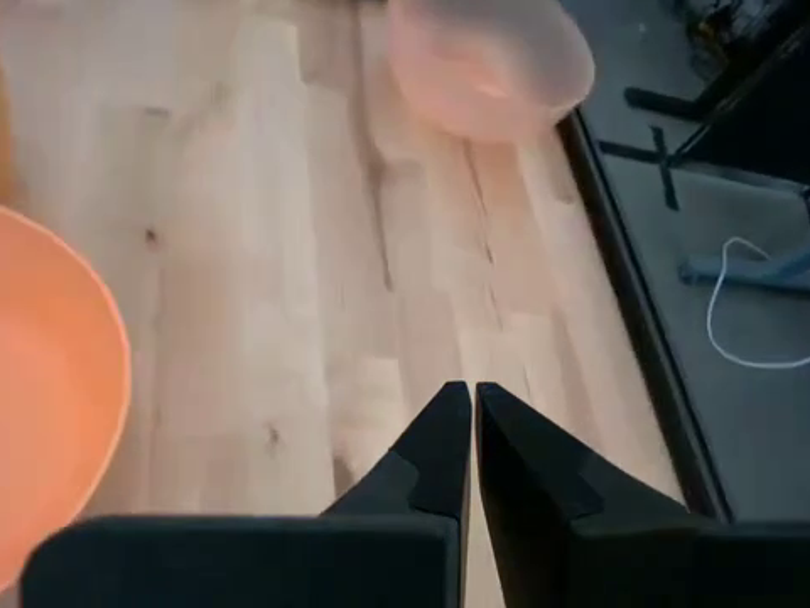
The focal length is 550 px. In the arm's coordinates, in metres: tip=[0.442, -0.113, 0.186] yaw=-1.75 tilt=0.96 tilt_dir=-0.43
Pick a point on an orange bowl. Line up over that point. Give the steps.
Orange bowl: at (0, 335)
Going straight down, the gripper lands at: (309, 544)
Offset right in the image ≈ -0.154 m
Offset up in the image ≈ 0.080 m
Image right, in the arm's axes = (cos(yaw), sin(yaw)) = (cos(-1.75), sin(-1.75)) = (-0.178, -0.984)
Image up, in the arm's axes = (-sin(yaw), cos(yaw)) = (0.984, -0.178)
Move = offset right × image right + offset up × image up = -0.154 × (-0.178, -0.984) + 0.080 × (0.984, -0.178) = (0.106, 0.137) m
Goal = tip + move = (0.442, -0.113) + (0.106, 0.137) = (0.548, 0.024) m
Length of the move = √(0.106² + 0.137²) = 0.173 m
Lined up already (within 0.02 m)? 0.173 ≥ 0.02, so no
